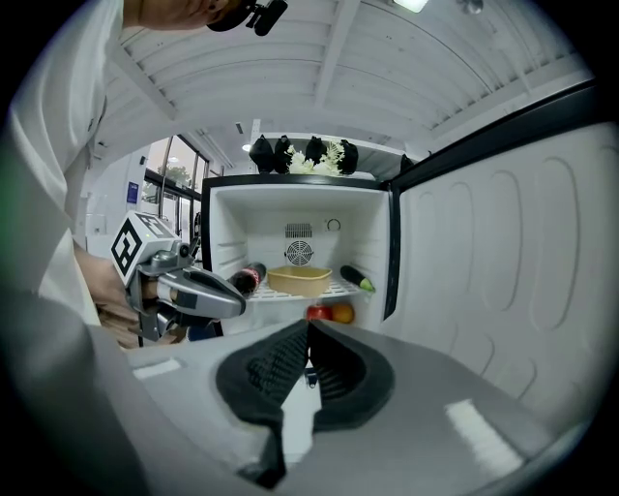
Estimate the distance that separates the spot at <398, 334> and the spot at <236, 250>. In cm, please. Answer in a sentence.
The straight-line distance between the spot at <398, 334> and the spot at <236, 250> is 42.2 centimetres.
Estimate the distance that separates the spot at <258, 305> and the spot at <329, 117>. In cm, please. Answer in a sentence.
The straight-line distance between the spot at <258, 305> and the spot at <329, 117> is 219.8 centimetres.
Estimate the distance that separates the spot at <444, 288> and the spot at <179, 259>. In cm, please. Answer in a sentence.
The straight-line distance between the spot at <444, 288> and the spot at <179, 259> is 36.0 centimetres.
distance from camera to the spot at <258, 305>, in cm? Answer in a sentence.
From where the picture was taken, the spot at <258, 305> is about 45.8 centimetres away.
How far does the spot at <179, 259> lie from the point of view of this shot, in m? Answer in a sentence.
The estimated depth of the spot at <179, 259> from the camera is 0.161 metres.
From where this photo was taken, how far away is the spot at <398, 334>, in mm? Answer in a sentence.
Looking through the camera, the spot at <398, 334> is about 226 millimetres away.
